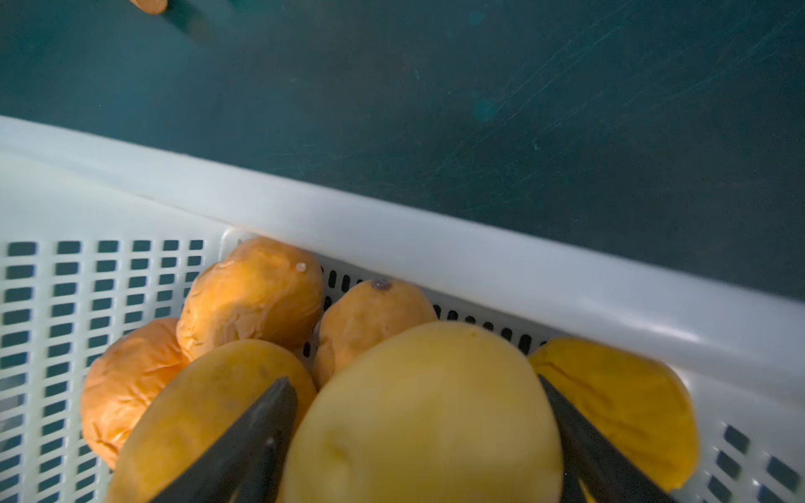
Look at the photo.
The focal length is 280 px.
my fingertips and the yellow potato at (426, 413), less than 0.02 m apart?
No

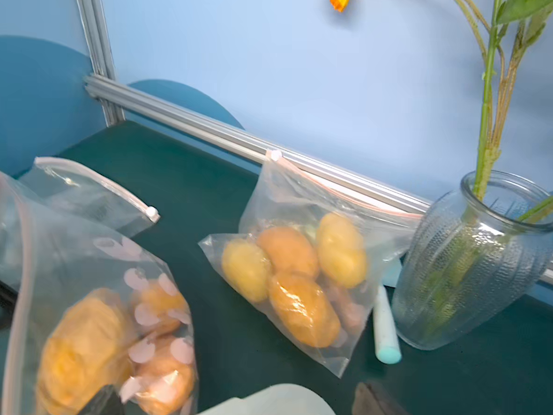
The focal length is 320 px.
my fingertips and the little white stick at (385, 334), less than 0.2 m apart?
No

